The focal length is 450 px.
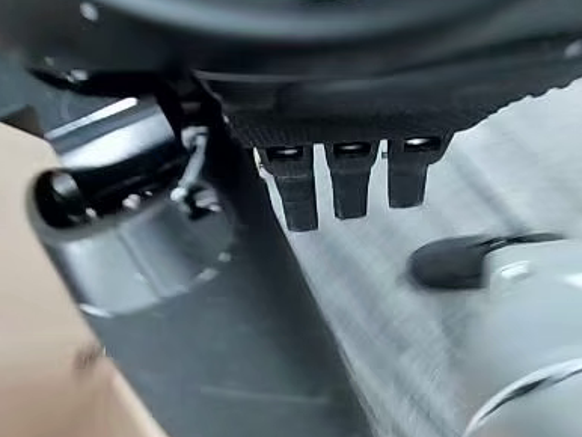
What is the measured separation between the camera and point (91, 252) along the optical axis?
0.067m

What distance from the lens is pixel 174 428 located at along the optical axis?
0.270 feet

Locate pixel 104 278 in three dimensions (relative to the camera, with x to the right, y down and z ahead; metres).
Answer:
(-0.028, 0.009, 0.069)

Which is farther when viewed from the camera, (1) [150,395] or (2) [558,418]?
(2) [558,418]

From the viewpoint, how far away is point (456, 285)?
1.882ft

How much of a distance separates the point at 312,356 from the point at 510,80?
0.057 meters

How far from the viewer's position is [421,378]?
1.894ft

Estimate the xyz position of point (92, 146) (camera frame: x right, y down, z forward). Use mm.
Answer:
(-29, -10, 67)

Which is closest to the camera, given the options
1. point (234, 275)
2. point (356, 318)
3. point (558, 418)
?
point (234, 275)

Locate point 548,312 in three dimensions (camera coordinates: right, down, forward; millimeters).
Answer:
(96, 35, 166)

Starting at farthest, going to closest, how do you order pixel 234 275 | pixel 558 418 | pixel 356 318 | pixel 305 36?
pixel 356 318, pixel 558 418, pixel 234 275, pixel 305 36

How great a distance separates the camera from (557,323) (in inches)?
6.03

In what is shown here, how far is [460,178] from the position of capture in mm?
633

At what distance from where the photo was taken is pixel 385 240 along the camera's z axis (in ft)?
2.117

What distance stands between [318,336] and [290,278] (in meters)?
0.015

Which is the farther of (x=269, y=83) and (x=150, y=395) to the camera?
(x=150, y=395)

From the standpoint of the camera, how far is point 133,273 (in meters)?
0.069

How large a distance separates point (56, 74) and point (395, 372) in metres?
0.601

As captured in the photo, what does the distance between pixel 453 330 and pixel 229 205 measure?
0.575 metres

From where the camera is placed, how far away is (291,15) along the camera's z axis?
51 mm

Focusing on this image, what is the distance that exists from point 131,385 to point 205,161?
4.2 cm

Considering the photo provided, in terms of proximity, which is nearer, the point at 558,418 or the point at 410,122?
the point at 410,122
